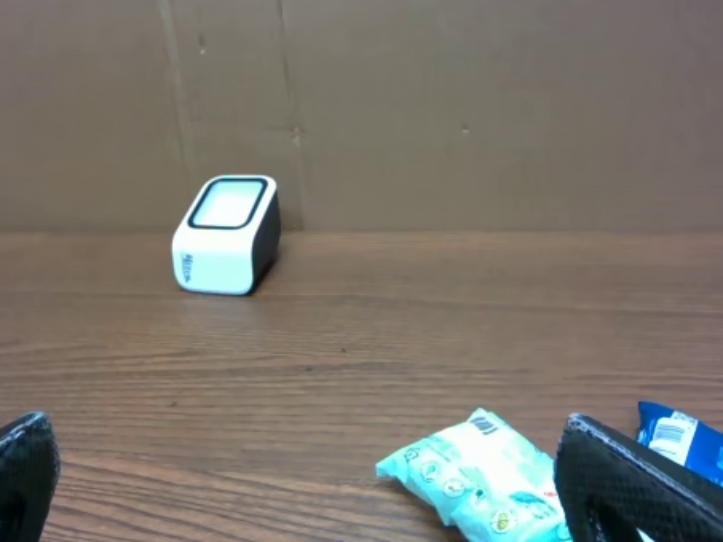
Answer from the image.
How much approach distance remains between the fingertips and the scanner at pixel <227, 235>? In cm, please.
40.1 cm.
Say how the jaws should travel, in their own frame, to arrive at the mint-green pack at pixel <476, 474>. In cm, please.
Right by 8.7 cm / down by 13.8 cm / forward by 11.9 cm.
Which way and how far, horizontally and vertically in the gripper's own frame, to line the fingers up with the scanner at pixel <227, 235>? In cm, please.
Left by 7.8 cm / down by 12.5 cm.
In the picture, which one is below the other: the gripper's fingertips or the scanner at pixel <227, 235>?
The gripper's fingertips.
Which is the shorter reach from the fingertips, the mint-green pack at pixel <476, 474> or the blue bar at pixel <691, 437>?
The mint-green pack.
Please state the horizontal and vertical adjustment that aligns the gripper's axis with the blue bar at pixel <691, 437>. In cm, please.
Right by 20.2 cm / down by 12.8 cm.
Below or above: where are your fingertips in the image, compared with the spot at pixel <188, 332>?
Below.
